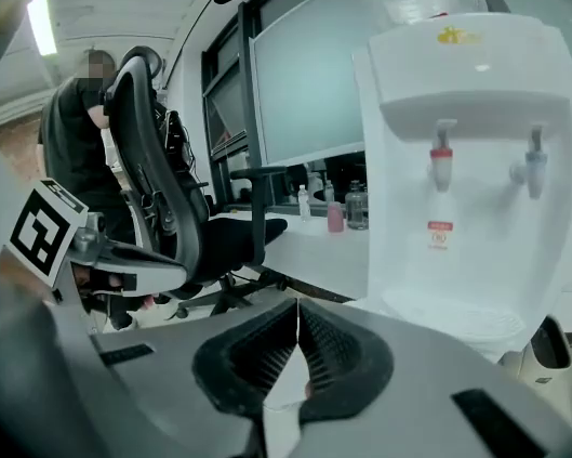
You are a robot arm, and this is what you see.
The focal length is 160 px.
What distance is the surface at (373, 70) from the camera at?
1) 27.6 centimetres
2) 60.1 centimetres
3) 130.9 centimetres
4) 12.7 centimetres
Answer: 4) 12.7 centimetres
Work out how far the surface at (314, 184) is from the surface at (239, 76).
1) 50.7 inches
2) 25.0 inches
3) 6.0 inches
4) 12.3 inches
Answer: 1) 50.7 inches
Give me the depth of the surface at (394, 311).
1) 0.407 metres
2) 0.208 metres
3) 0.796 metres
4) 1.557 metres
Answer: 2) 0.208 metres
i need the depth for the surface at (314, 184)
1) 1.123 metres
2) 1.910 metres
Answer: 1) 1.123 metres
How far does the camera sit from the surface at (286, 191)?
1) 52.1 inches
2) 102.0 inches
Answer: 1) 52.1 inches
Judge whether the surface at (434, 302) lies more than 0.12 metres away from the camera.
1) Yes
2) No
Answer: 1) Yes
